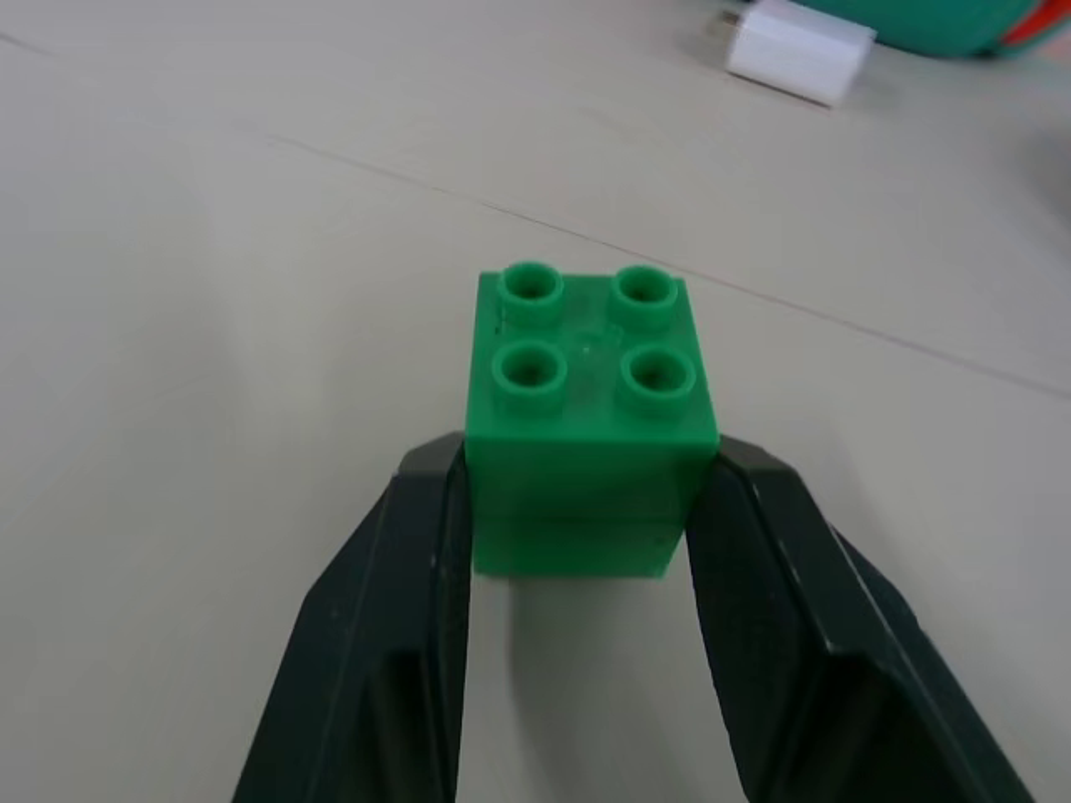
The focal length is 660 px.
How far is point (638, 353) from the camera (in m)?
0.085
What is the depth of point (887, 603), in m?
0.063
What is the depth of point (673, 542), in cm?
10.0
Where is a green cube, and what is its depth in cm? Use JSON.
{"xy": [588, 425], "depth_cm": 8.1}
